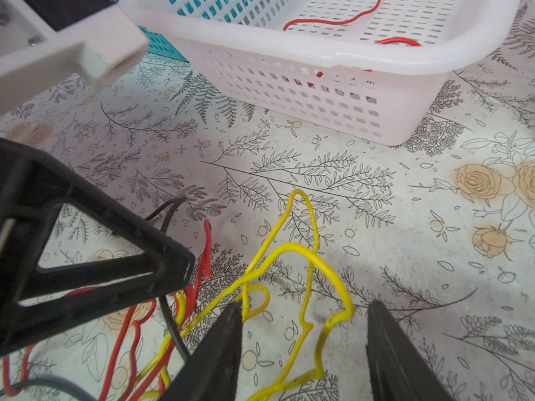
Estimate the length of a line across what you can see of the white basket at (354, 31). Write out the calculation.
True size: about 19.3 cm
Opposite edges: (156, 31), (507, 31)
Size in pixels = 507 - 156 = 351 px
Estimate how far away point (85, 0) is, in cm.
11.9
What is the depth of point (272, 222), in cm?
20.2
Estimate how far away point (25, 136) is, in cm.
32.9
